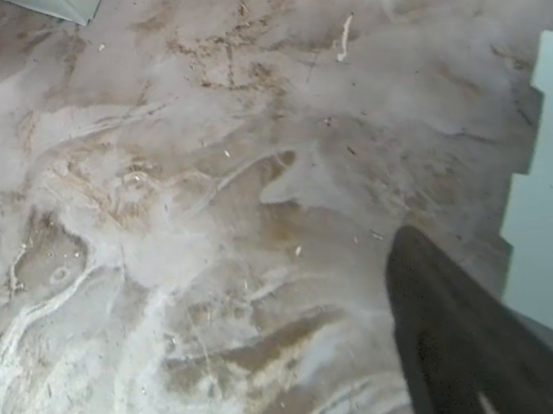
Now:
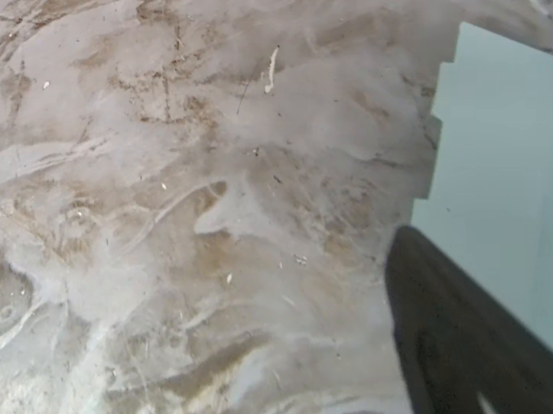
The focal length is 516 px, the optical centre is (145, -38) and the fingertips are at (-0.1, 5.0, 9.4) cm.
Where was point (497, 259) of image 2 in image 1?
out of view
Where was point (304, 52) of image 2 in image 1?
[381, 20]
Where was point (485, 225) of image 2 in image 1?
out of view
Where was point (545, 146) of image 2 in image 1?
out of view
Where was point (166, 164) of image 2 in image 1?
[229, 131]
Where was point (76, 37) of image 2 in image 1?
[133, 0]
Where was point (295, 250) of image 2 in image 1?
[371, 225]
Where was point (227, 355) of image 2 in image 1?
[296, 329]
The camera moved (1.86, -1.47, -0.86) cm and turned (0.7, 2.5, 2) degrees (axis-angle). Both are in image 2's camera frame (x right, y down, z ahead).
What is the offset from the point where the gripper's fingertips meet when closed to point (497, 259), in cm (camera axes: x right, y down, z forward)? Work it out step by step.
In image 1: out of view, so can't triangulate
Depth by eye ≈ 17.0 cm
Right of the camera ≈ 11.6 cm
Down from the camera ≈ 9.2 cm
From the fingertips = (right, down, depth) - fingertips = (11.6, 9.2, 17.0) - (-0.1, 5.0, 9.4) = (11.7, 4.2, 7.6) cm
Would the fingertips close on that exact spot? no
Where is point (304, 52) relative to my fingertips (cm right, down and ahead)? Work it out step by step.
In image 1: (381, 20)
Lens distortion: small
Corrected for the turn = (381, 20) rotated by (-0.7, -2.5, -2) degrees = (357, 17)
Parallax in x = 357 - 304 = 53 px
Pixels from centre = 357 - 145 = 212 px
Depth = (focal length × move right - pixels from centre × move ahead) / parallax = (516 × 1.86 - 212 × (-0.86)) / 53 = (959.76 - (-182.32)) / 53 = 1142.08 / 53 = 21.5 cm
Right of the camera ≈ 6.6 cm
Down from the camera ≈ 3.5 cm
From the fingertips = (right, down, depth) - fingertips = (6.6, 3.5, 21.5) - (-0.1, 5.0, 9.4) = (6.7, -1.5, 12.1) cm
Would the fingertips close on that exact spot? no
